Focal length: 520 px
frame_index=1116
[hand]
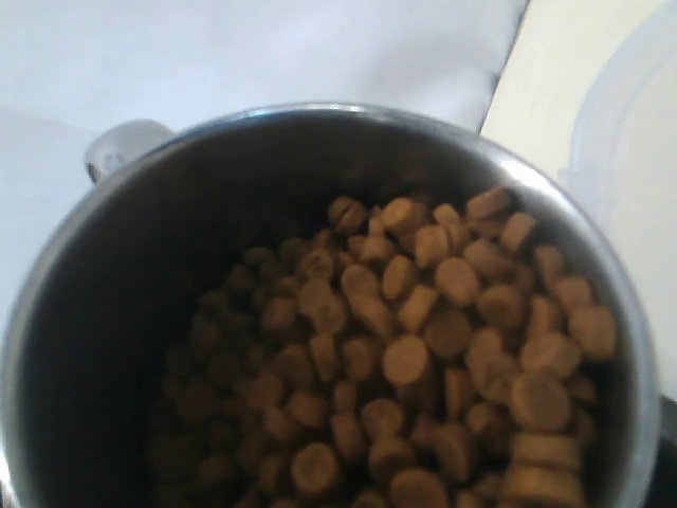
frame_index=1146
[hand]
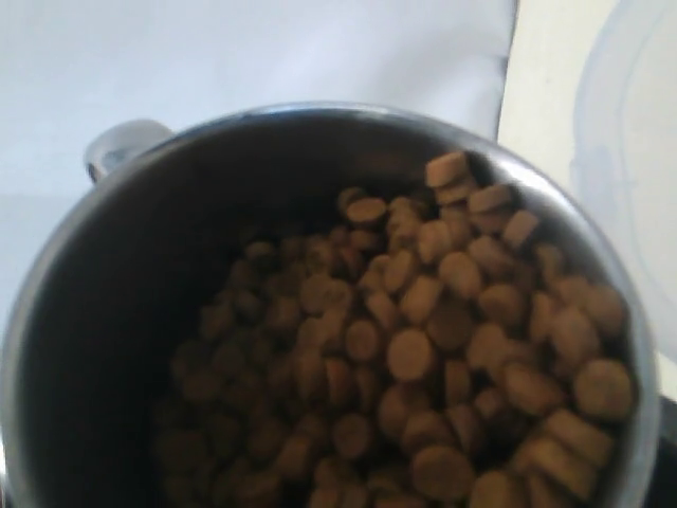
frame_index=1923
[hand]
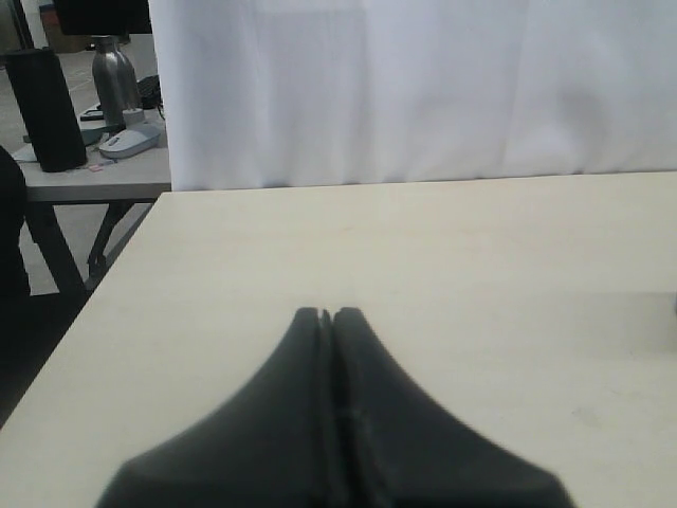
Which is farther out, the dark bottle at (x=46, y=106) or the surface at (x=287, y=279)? The dark bottle at (x=46, y=106).
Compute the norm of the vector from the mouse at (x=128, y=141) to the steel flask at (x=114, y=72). Approx. 6.4 in.
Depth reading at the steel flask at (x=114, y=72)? Approx. 35.1 in.
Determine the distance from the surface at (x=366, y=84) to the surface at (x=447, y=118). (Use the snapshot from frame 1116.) Approx. 2.9 in.
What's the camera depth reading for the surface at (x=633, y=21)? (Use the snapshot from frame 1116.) Approx. 11.9 in.
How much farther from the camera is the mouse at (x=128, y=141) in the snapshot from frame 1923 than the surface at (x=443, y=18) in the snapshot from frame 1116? 17.8 in.
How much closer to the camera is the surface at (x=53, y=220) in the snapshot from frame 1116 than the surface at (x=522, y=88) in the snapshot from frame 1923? 11.3 in.
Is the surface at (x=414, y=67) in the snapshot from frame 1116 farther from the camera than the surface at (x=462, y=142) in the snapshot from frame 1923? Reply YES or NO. NO.
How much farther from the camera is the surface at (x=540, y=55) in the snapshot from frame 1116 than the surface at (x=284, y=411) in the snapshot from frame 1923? 11.7 in.
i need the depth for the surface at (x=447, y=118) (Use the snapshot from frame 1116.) Approx. 15.5 in.
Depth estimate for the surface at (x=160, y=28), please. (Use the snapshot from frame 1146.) Approx. 12.2 in.
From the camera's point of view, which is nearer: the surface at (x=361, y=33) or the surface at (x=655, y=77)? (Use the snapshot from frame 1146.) The surface at (x=655, y=77).
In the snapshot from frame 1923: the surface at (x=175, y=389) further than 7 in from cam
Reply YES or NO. YES.
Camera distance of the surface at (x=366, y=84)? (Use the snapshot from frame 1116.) Approx. 14.3 in.
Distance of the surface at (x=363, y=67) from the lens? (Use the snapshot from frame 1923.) Approx. 23.9 in.
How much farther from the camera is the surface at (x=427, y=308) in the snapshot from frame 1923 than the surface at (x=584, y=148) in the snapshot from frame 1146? 4.5 in.
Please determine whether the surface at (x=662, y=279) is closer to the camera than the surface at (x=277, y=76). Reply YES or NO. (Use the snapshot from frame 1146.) YES.
